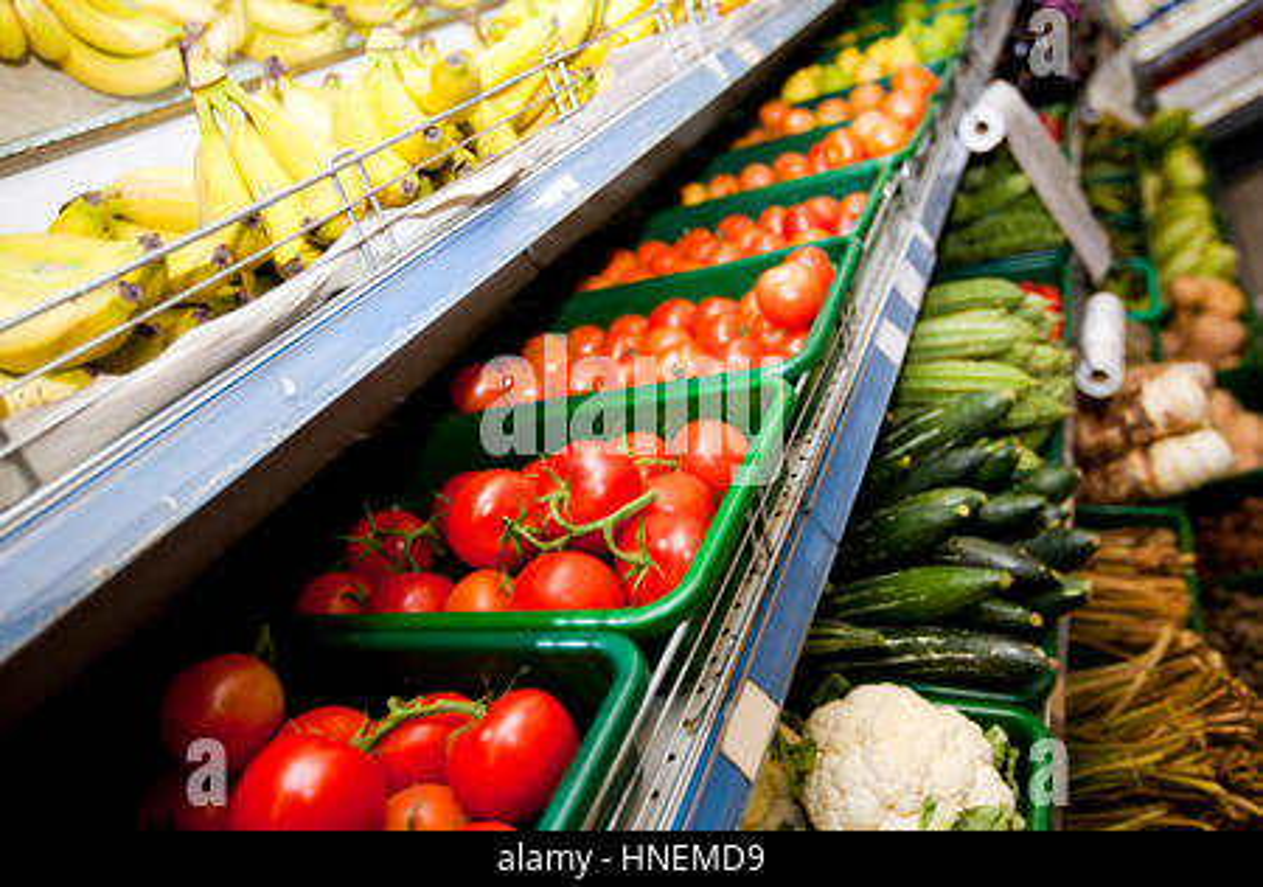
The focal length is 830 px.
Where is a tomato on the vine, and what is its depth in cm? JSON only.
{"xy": [223, 708], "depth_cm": 43.1}
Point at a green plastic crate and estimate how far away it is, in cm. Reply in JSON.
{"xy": [579, 425], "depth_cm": 62.2}
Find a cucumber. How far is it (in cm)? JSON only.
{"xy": [941, 658], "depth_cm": 65.2}
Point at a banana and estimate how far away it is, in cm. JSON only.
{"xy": [265, 189], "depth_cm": 55.4}
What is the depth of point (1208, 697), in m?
0.854
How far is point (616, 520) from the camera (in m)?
0.500
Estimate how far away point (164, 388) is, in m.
0.384
